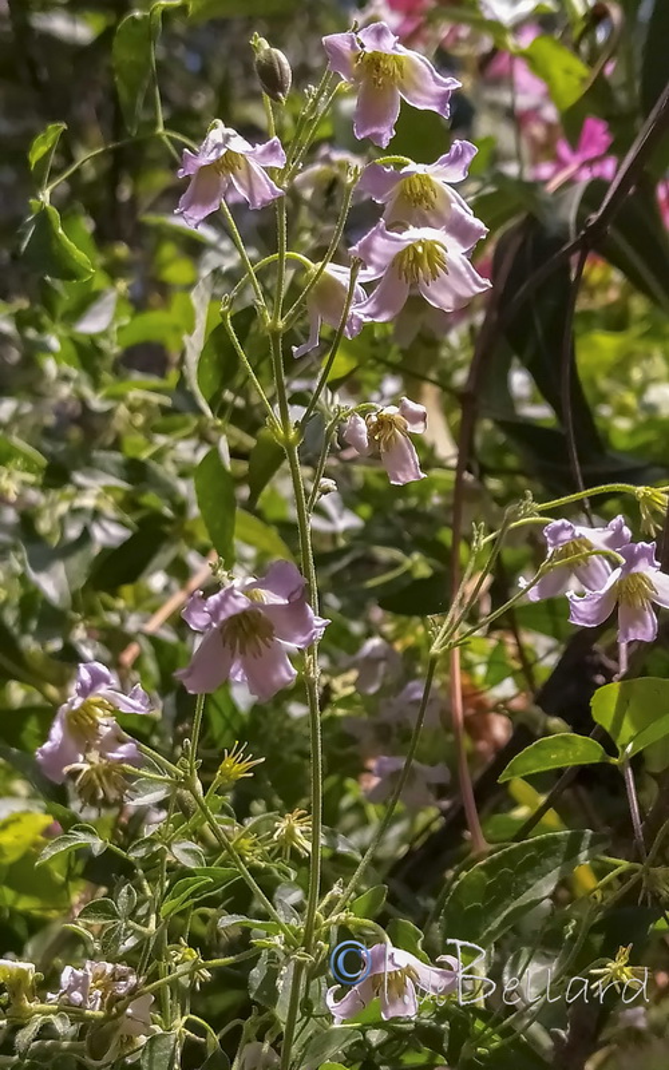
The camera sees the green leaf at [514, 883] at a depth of fourteen inches.
